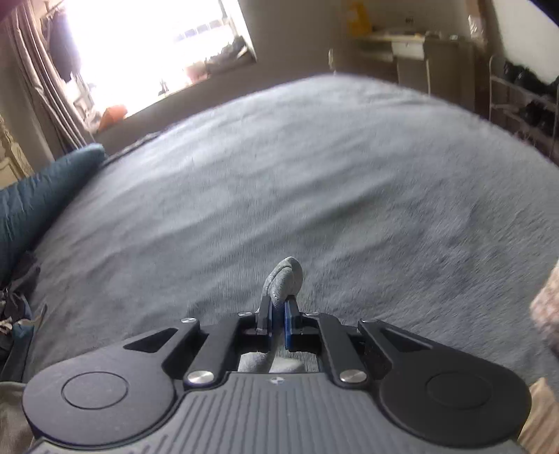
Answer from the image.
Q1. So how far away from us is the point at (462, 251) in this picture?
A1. About 23.3 centimetres from the camera.

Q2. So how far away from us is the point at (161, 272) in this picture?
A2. About 34.8 centimetres from the camera.

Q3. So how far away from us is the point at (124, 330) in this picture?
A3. About 28.8 centimetres from the camera.

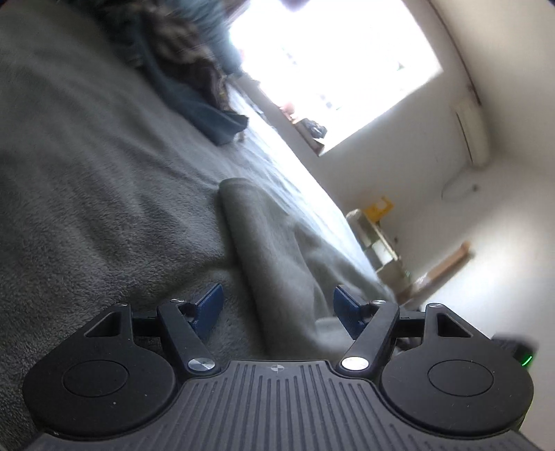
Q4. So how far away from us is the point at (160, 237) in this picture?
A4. About 14.2 centimetres from the camera.

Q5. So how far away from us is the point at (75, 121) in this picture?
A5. About 12.1 centimetres from the camera.

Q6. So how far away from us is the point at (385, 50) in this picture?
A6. About 216.5 centimetres from the camera.

